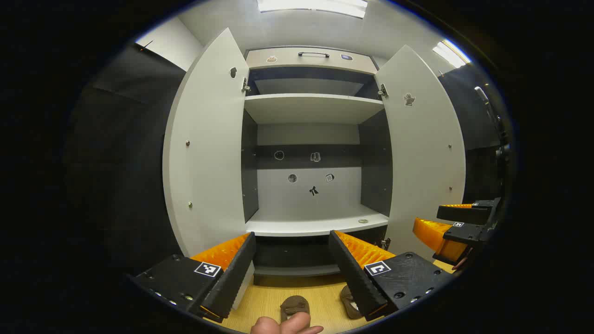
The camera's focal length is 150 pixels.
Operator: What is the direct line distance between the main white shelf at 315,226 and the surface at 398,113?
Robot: Around 488 millimeters.
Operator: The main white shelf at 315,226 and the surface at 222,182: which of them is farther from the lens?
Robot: The main white shelf at 315,226 is more distant.
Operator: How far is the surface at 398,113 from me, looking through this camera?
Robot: Roughly 351 millimeters.
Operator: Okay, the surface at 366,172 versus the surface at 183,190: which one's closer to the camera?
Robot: That would be the surface at 183,190.
